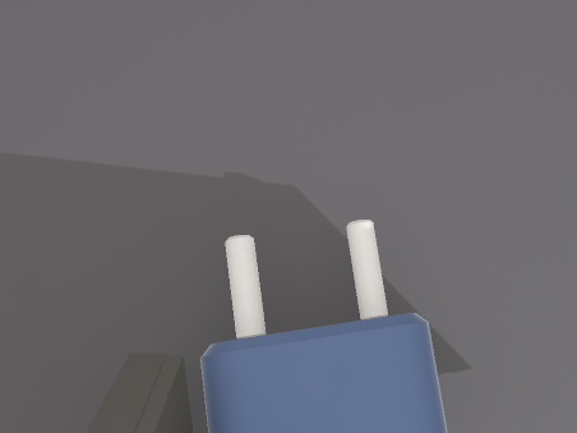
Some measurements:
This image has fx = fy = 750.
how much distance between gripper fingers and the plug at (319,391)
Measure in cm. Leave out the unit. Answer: 1.8
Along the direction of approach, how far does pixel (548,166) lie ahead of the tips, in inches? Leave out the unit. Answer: 1.7
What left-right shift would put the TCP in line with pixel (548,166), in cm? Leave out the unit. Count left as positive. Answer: -2.2
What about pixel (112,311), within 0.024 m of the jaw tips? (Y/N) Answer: N
